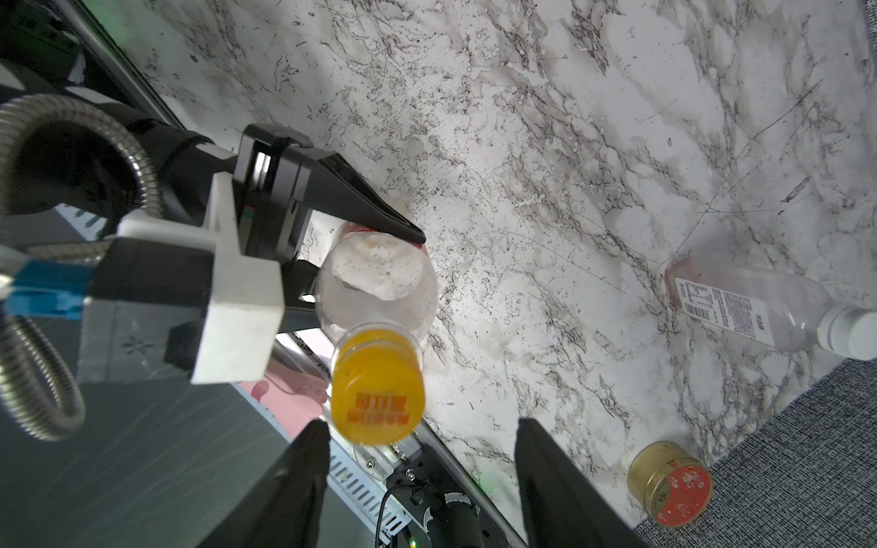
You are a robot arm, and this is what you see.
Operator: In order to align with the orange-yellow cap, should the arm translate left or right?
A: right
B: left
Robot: B
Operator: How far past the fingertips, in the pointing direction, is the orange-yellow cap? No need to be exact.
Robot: 1 centimeter.
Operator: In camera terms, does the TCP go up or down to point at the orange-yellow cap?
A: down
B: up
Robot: B
